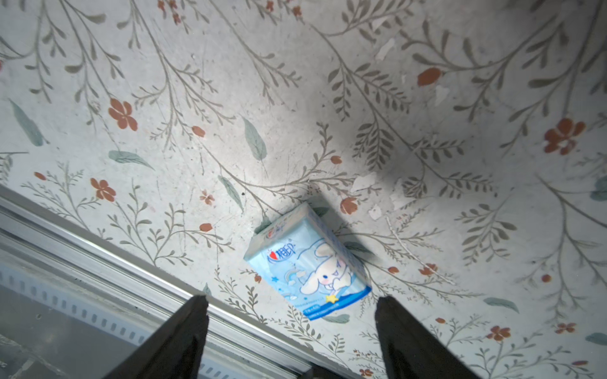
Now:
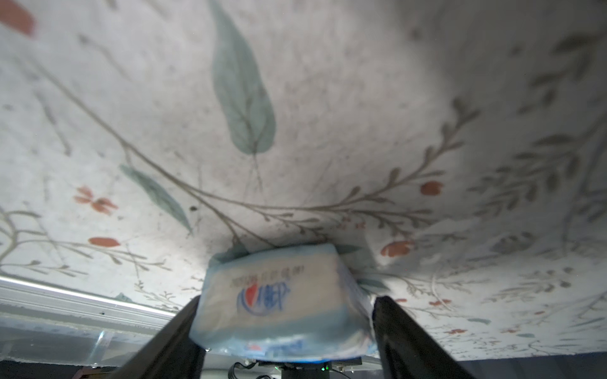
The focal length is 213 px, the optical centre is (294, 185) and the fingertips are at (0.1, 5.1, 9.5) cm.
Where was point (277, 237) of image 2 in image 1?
[282, 208]
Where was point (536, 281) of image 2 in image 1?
[477, 225]
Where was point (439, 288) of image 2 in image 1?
[410, 247]
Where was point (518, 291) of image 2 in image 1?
[479, 242]
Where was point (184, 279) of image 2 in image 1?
[241, 259]
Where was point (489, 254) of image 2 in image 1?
[409, 200]
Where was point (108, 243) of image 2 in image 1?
[207, 228]
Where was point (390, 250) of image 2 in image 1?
[345, 207]
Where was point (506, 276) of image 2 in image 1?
[446, 222]
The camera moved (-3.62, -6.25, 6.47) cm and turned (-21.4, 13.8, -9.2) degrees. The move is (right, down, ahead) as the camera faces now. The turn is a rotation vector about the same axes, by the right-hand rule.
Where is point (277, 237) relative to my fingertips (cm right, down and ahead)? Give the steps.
In image 1: (282, 208)
Lens distortion: small
Without the rotation = (282, 208) rotated by (21.4, -13.8, 9.2) degrees = (230, 119)
Parallax in y = 119 - 237 = -118 px
Pixels from centre = 119 - 185 = -66 px
Depth = (focal length * move down - pixels from centre * move ahead) / parallax = (213 * (-6.25) - (-66) * 6.47) / (-118) = (-1331.25 - (-427.02)) / (-118) = -904.23 / (-118) = 7.7 cm
Right of the camera ~ -0.6 cm
Down from the camera ~ 1.7 cm
Offset = (right, down, depth) - fingertips = (-0.6, 1.7, 7.7) - (0.1, 5.1, 9.5) = (-0.7, -3.4, -1.8) cm
Between the fingers? no
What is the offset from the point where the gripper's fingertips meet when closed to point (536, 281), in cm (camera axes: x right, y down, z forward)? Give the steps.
In image 1: (477, 225)
Lens distortion: small
Without the rotation = (477, 225) rotated by (21.4, -13.8, 9.2) degrees = (398, 165)
Parallax in x = 398 - 536 = -138 px
Pixels from centre = 398 - 294 = 104 px
Depth = (focal length * move right - pixels from centre * move ahead) / parallax = (213 * (-3.62) - 104 * 6.47) / (-138) = (-771.06 - 672.88) / (-138) = -1443.94 / (-138) = 10.5 cm
Right of the camera ~ 12.0 cm
Down from the camera ~ 4.4 cm
Offset = (right, down, depth) - fingertips = (12.0, 4.4, 10.5) - (0.1, 5.1, 9.5) = (11.9, -0.7, 1.0) cm
Between the fingers? no
